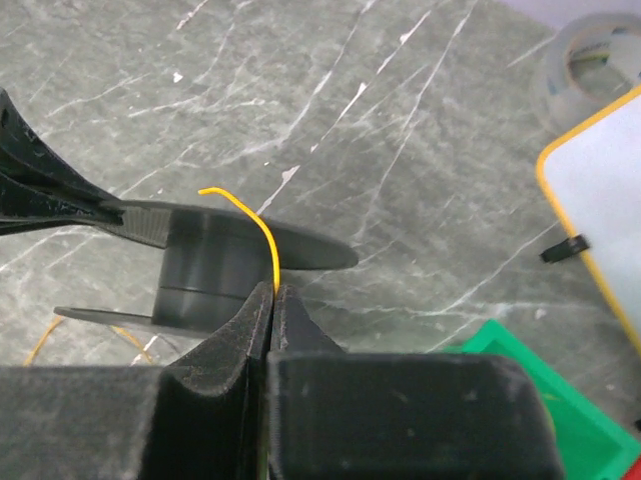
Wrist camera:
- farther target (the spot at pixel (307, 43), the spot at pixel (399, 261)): spot at pixel (307, 43)
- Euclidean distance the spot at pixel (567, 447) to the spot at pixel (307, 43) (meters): 0.440
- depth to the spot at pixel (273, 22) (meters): 0.486
